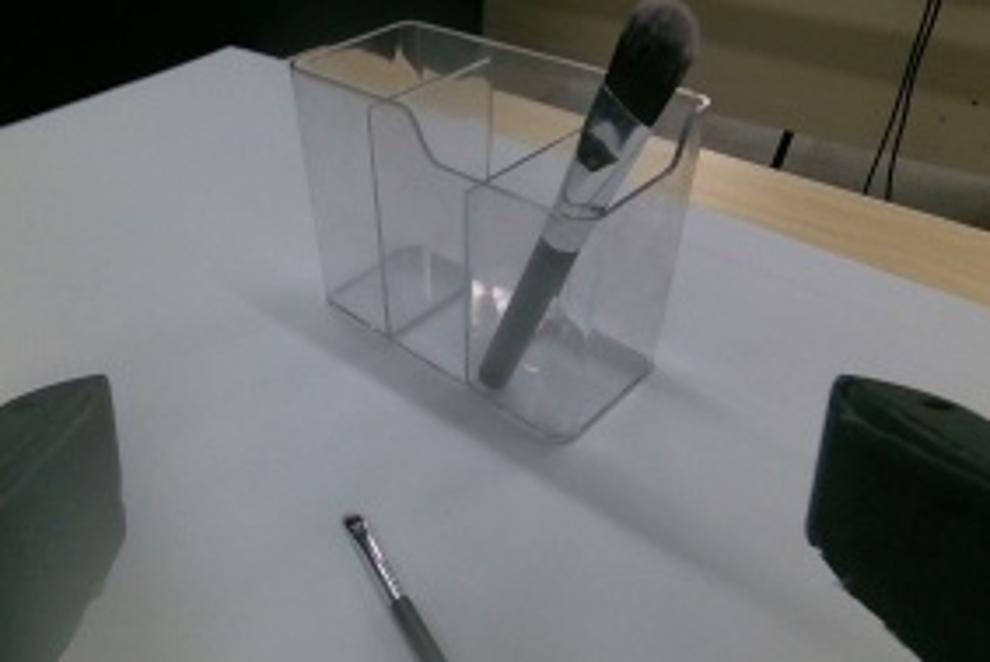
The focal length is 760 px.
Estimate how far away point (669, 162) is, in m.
0.220
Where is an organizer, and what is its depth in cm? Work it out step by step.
Pixel: (442, 110)
Opposite edges: (433, 366), (513, 46)
Apparent size = √((513 − 433)² + (366 − 46)²) = 330 px
Real size ≈ 11.4 cm
Distance from the camera = focal length × real size ÷ apparent size = 760 × 11.4 ÷ 330 = 26.3 cm
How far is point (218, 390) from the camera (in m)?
0.284
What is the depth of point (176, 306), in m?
0.328
